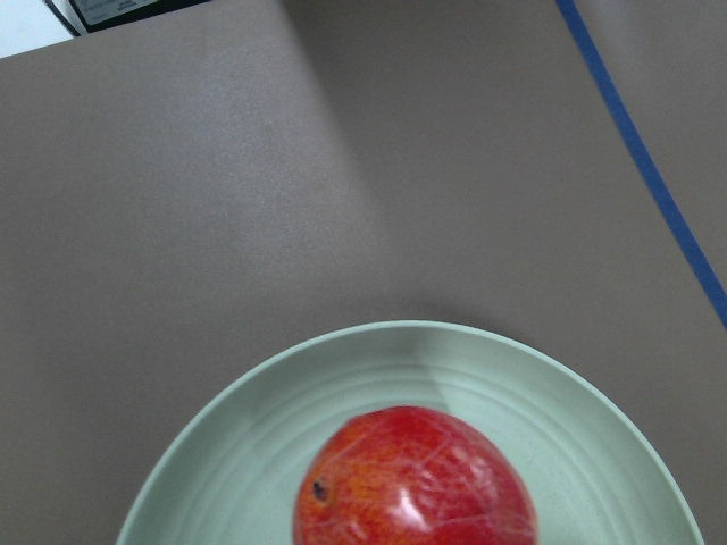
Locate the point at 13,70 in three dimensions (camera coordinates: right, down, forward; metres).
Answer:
(-0.170, -0.097, 0.252)

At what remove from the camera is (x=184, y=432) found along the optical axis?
0.634 feet

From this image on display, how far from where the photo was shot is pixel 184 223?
0.242 metres

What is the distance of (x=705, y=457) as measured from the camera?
0.239 meters

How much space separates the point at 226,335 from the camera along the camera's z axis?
23.2cm

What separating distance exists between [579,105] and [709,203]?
8.4 cm

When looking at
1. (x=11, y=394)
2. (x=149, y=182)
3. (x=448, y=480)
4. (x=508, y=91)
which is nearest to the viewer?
(x=448, y=480)

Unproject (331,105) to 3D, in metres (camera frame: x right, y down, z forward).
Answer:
(-0.016, -0.084, 0.264)

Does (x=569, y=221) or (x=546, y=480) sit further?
(x=569, y=221)

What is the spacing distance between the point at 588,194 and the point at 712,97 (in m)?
0.100

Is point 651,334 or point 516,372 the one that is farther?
point 651,334

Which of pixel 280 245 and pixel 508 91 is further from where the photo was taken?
pixel 508 91

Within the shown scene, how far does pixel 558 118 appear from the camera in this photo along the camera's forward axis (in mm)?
275

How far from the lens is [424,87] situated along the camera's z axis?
27.2 cm

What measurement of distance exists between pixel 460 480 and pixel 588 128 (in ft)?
0.668

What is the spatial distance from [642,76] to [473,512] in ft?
0.834

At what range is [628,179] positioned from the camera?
270 mm

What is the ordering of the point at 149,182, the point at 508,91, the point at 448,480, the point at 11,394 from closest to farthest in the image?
the point at 448,480 → the point at 11,394 → the point at 149,182 → the point at 508,91

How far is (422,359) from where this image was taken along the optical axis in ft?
0.730

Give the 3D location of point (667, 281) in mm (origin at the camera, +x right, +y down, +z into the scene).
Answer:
(150, 5, 259)

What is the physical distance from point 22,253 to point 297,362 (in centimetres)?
13.4

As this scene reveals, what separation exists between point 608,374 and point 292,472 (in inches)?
5.92

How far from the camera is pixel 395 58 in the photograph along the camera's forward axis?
0.901 ft
